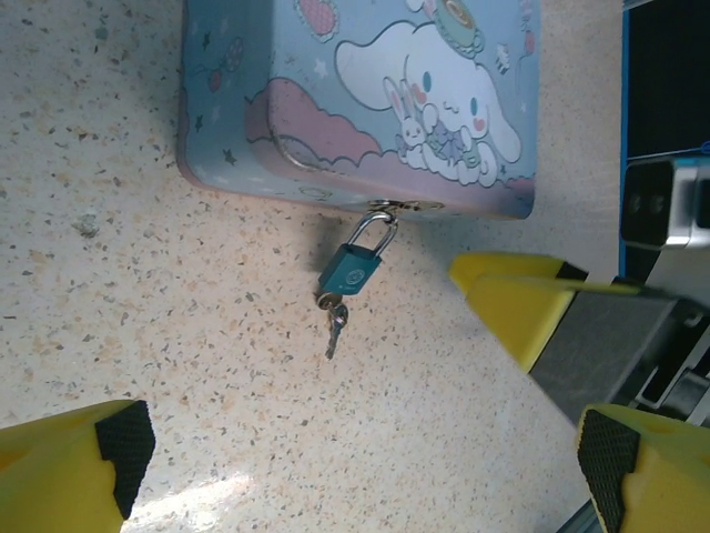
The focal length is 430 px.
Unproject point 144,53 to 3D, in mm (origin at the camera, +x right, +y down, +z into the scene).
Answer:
(-83, -84, 169)

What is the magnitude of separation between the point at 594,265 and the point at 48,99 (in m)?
0.560

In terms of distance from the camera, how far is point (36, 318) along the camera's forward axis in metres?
0.146

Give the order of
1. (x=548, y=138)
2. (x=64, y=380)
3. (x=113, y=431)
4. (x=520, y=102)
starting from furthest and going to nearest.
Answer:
(x=548, y=138)
(x=520, y=102)
(x=64, y=380)
(x=113, y=431)

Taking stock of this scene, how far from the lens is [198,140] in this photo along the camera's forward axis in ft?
0.533

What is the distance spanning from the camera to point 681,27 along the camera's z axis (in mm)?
616

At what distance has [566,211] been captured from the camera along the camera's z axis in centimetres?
46.7

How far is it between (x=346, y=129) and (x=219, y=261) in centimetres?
8.6

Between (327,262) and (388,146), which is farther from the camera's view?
(327,262)

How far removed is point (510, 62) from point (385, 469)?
243 millimetres

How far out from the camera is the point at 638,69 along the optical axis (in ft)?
2.148

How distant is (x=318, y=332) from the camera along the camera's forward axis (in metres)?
0.231

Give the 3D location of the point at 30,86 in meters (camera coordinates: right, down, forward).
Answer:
(-0.109, -0.061, 0.144)

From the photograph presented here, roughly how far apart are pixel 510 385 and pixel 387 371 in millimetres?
169

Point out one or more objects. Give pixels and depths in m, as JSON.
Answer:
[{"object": "tin", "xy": [334, 111], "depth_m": 0.139}]

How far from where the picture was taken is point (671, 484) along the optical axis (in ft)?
0.218

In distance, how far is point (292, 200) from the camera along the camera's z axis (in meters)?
0.207

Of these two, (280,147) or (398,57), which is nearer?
(280,147)
